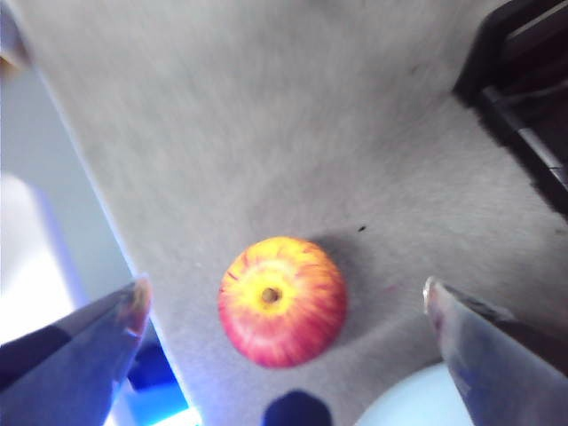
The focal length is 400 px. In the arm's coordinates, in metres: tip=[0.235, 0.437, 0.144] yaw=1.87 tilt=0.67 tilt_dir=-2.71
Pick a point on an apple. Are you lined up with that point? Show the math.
Apple: pixel (282, 300)
Going straight down, the gripper lands at: (303, 303)
Error right in the picture ≈ -0.010 m
Error up in the picture ≈ 0.001 m
Picture right, in the arm's axes = (cos(yaw), sin(yaw)) = (cos(1.87), sin(1.87)) = (-0.295, 0.956)
Picture up, in the arm's axes = (-sin(yaw), cos(yaw)) = (-0.956, -0.295)
Move = error right · picture right + error up · picture up = -0.010 · (-0.295, 0.956) + 0.001 · (-0.956, -0.295) = (0.002, -0.010) m
Target = tip + move = (0.235, 0.437) + (0.002, -0.010) = (0.237, 0.427) m
Distance to move = √(0.002² + (-0.010)²) = 0.010 m
Lined up (within 0.02 m)? 0.010 < 0.02, so yes
